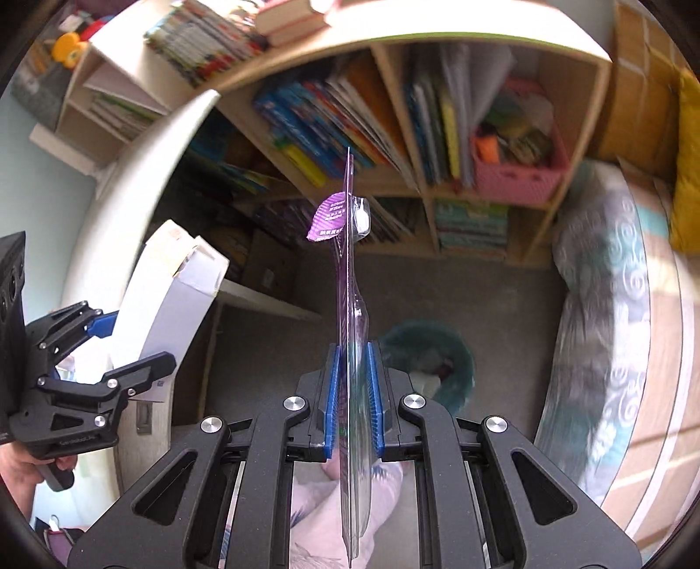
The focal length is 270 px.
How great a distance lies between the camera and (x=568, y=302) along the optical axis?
0.527 m

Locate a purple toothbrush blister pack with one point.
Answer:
(348, 271)

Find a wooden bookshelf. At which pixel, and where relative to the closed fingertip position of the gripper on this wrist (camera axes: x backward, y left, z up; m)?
(428, 192), offset (-0.415, -0.162, 0.236)

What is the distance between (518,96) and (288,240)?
0.893 m

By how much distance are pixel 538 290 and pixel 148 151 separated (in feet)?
3.563

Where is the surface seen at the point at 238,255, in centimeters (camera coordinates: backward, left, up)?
(-75.7, 34.9, 8.9)

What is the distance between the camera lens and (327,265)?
1021 millimetres

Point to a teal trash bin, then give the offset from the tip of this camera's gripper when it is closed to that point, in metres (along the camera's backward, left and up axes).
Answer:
[437, 354], offset (-0.639, -0.253, -0.175)

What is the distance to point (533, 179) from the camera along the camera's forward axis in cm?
38.1

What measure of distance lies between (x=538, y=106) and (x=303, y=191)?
0.581 m

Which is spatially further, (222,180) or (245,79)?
(222,180)

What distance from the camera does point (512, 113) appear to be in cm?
39.1

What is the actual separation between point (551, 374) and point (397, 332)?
1.439 ft

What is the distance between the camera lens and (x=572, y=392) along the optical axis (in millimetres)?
392

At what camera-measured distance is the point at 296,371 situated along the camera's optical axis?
3.097 feet

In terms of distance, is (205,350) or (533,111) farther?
(205,350)

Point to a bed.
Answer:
[612, 306]

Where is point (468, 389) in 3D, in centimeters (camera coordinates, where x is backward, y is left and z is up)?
(-51.1, -24.7, -22.6)

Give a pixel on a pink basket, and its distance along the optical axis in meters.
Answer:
[516,175], 0.389 meters

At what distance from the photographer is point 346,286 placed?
0.412 feet

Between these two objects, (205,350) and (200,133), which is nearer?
(200,133)

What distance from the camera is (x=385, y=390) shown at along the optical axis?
83 mm
